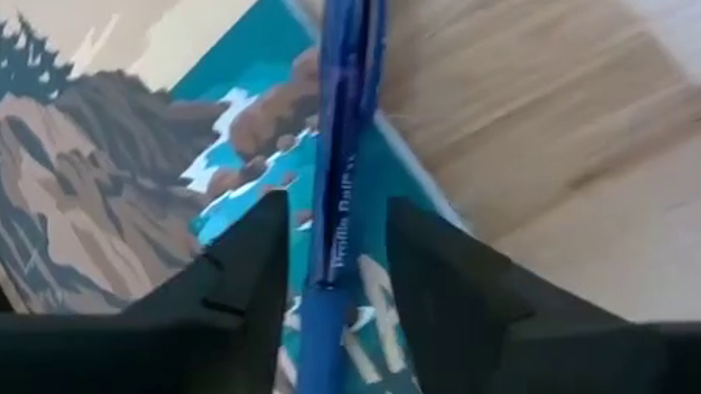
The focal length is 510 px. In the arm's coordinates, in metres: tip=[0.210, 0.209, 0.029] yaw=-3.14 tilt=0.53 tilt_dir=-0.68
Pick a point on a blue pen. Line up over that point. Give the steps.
Blue pen: pixel (343, 114)
Going straight down, the gripper lands at: (354, 211)
Error right in the image ≈ -0.001 m
Error up in the image ≈ 0.023 m
Image right, in the arm's axes = (cos(yaw), sin(yaw)) = (cos(-3.14), sin(-3.14)) = (-1.000, -0.002)
Image up, in the arm's axes = (-sin(yaw), cos(yaw)) = (0.002, -1.000)
Move = error right * image right + error up * image up = -0.001 * (-1.000, -0.002) + 0.023 * (0.002, -1.000) = (0.001, -0.023) m
Target = tip + move = (0.210, 0.209) + (0.001, -0.023) = (0.211, 0.186) m
Length of the move = sqrt(0.001^2 + (-0.023)^2) = 0.023 m
Lined up before moving (within 0.02 m)? 0.023 >= 0.02, so no
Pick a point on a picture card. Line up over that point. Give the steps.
Picture card: pixel (69, 128)
Going straight down, the gripper lands at: (354, 211)
Error right in the image ≈ -0.114 m
Error up in the image ≈ 0.019 m
Image right, in the arm's axes = (cos(yaw), sin(yaw)) = (cos(-3.14), sin(-3.14)) = (-1.000, -0.002)
Image up, in the arm's axes = (-sin(yaw), cos(yaw)) = (0.002, -1.000)
Move = error right * image right + error up * image up = -0.114 * (-1.000, -0.002) + 0.019 * (0.002, -1.000) = (0.114, -0.019) m
Target = tip + move = (0.210, 0.209) + (0.114, -0.019) = (0.324, 0.190) m
Length of the move = sqrt(0.114^2 + (-0.019)^2) = 0.116 m
Lined up before moving (within 0.02 m)? 0.116 >= 0.02, so no
